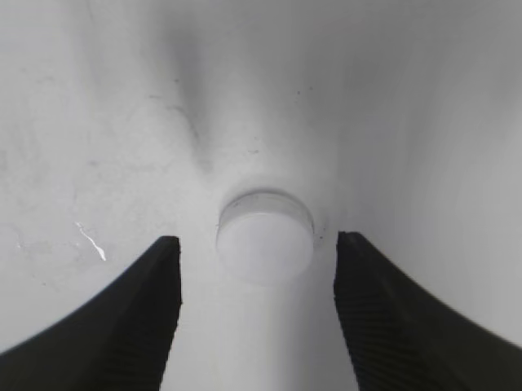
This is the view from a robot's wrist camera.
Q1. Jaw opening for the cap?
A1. 3.8 cm

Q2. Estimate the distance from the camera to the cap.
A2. 15.5 cm

